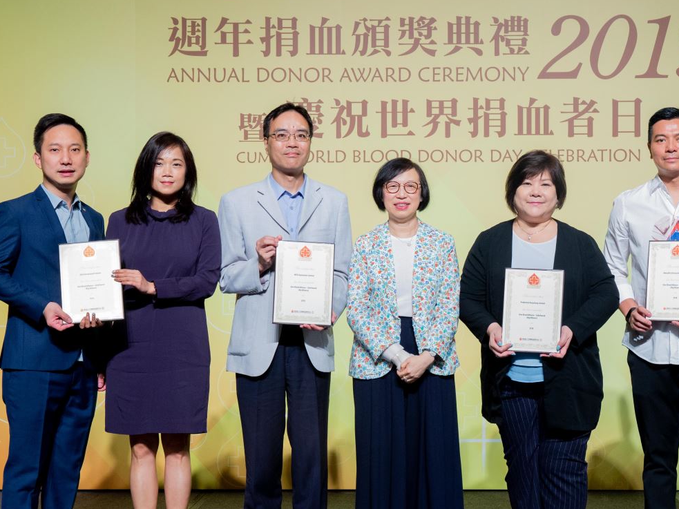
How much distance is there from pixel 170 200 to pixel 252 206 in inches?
11.4

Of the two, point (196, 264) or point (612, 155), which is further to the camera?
point (612, 155)

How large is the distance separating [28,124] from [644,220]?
3.20m

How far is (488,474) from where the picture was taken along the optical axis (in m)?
4.89

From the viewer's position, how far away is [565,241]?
3256 millimetres

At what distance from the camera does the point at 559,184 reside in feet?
10.6

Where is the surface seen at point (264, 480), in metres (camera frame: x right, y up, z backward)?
(-0.26, -0.80, -3.38)

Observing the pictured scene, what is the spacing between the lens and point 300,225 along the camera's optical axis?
3.38 meters

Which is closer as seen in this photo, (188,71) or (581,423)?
(581,423)

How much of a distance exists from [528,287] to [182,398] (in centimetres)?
125

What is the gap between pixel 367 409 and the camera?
324 centimetres

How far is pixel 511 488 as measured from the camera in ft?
10.9

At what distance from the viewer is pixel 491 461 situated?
489 cm

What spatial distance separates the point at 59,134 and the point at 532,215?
1.66 meters

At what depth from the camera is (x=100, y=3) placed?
196 inches

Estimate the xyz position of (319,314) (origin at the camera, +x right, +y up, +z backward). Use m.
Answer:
(-0.07, -0.20, -3.21)

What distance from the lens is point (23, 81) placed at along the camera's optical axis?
5.02m

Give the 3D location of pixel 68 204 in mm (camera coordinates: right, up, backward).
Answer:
(-960, 175, -3482)

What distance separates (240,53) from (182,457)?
2.30 m

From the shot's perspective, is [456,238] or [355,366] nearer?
[355,366]

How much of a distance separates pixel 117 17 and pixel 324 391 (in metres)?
2.54
